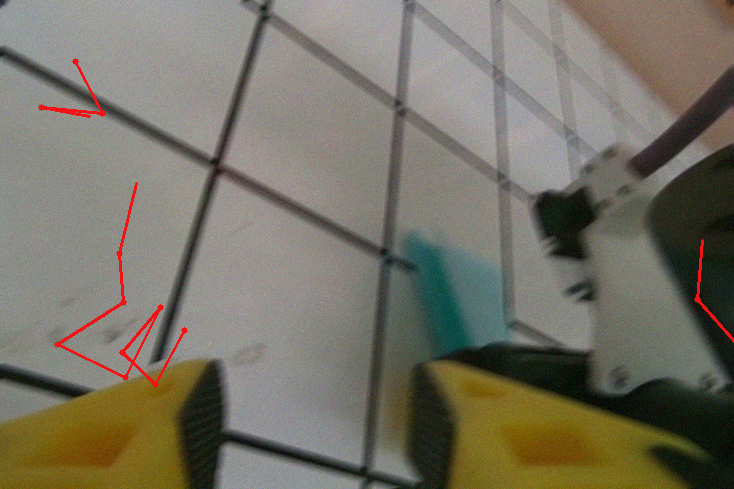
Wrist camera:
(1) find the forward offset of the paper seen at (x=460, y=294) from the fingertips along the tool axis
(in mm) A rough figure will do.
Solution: 176
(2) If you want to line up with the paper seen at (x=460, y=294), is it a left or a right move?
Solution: right
